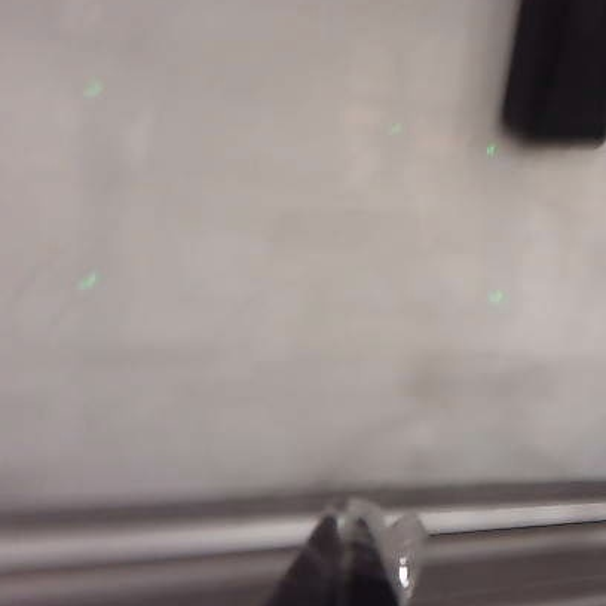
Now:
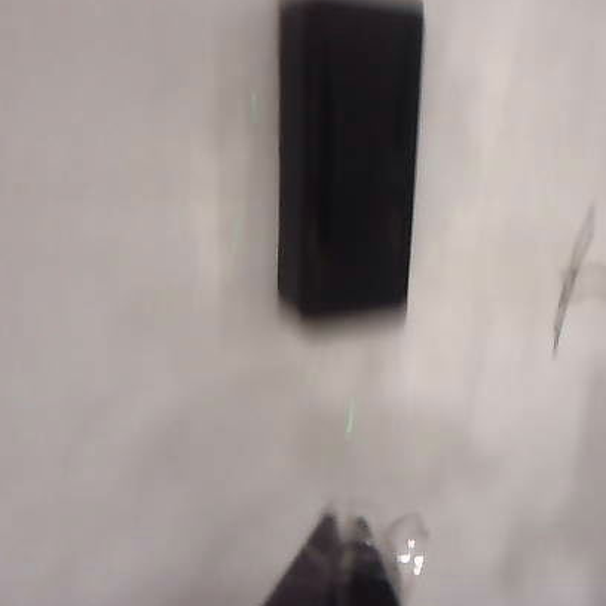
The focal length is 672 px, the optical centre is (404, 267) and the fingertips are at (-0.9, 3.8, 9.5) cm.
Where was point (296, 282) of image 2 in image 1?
[523, 102]
